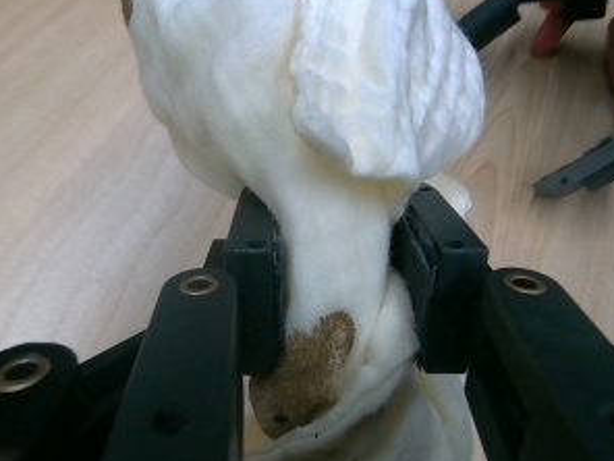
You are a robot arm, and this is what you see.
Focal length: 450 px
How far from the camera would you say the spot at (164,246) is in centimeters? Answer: ~17.3 centimetres.
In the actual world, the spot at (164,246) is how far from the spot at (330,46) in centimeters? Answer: ~11.6 centimetres.
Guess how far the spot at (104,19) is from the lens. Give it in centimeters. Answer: ~21.6 centimetres.
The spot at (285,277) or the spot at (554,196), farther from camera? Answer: The spot at (554,196).
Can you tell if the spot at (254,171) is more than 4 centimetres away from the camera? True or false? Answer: True.
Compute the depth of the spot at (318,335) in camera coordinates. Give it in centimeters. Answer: ~8.5 centimetres.
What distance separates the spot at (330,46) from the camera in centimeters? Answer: ~8.1 centimetres.
